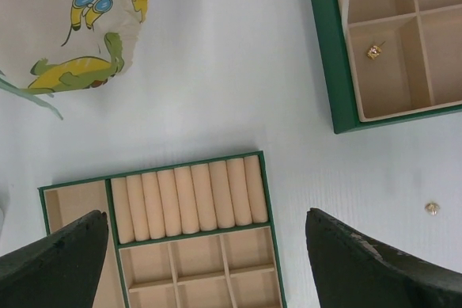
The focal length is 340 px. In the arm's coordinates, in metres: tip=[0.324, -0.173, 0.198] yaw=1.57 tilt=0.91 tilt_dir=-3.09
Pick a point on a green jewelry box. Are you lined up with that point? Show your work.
Green jewelry box: at (191, 272)
Where the gripper would land, going straight down: (220, 199)
Offset right in the image ≈ -0.030 m
Offset up in the image ≈ -0.072 m
Image right, in the arm's axes = (cos(yaw), sin(yaw)) = (cos(1.57), sin(1.57)) = (0.001, 1.000)
Image up, in the arm's axes = (-sin(yaw), cos(yaw)) = (-1.000, 0.001)
Move = offset right × image right + offset up × image up = -0.030 × (0.001, 1.000) + (-0.072) × (-1.000, 0.001) = (0.072, -0.030) m
New position = tip + move = (0.324, -0.173) + (0.072, -0.030) = (0.396, -0.203) m
Distance to move = √(0.072² + (-0.030)²) = 0.078 m
Lined up (within 0.02 m)? 0.078 ≥ 0.02, so no
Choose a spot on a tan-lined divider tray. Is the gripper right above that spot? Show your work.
Tan-lined divider tray: at (72, 201)
Where the gripper would land, going straight down: (220, 199)
Offset right in the image ≈ -0.149 m
Offset up in the image ≈ -0.002 m
Image right, in the arm's axes = (cos(yaw), sin(yaw)) = (cos(1.57), sin(1.57)) = (0.001, 1.000)
Image up, in the arm's axes = (-sin(yaw), cos(yaw)) = (-1.000, 0.001)
Move = offset right × image right + offset up × image up = -0.149 × (0.001, 1.000) + (-0.002) × (-1.000, 0.001) = (0.002, -0.149) m
New position = tip + move = (0.324, -0.173) + (0.002, -0.149) = (0.326, -0.322) m
Distance to move = √(0.002² + (-0.149)²) = 0.149 m
Lined up (within 0.02 m)? 0.149 ≥ 0.02, so no
